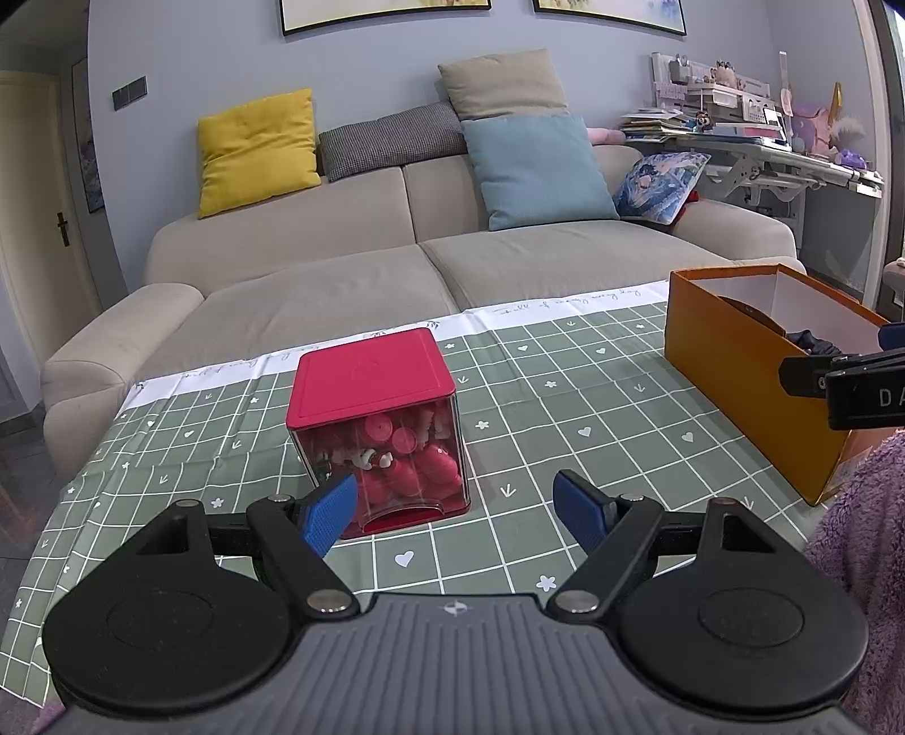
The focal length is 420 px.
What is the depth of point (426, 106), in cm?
130.5
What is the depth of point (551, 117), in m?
1.23
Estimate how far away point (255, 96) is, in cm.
119.2
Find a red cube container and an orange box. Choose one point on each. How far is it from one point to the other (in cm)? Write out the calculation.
Red cube container: at (372, 406), depth ~ 27.4 cm
Orange box: at (718, 345), depth ~ 37.6 cm
Gap in the image plane ~ 33.3 cm
Depth gap = 37.6 - 27.4 = 10.2 cm
Straight-line distance = sqrt(gap in the image plane**2 + depth gap**2) = sqrt(33.3**2 + 10.2**2) = 34.8 cm
